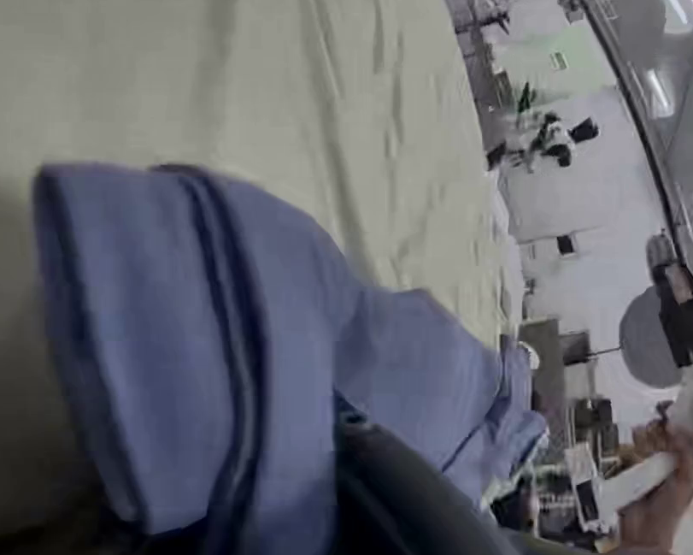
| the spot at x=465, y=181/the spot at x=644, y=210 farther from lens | the spot at x=644, y=210 |
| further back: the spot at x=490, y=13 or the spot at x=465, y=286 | the spot at x=490, y=13 |
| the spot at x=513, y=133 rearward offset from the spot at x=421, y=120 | 3.97 metres |
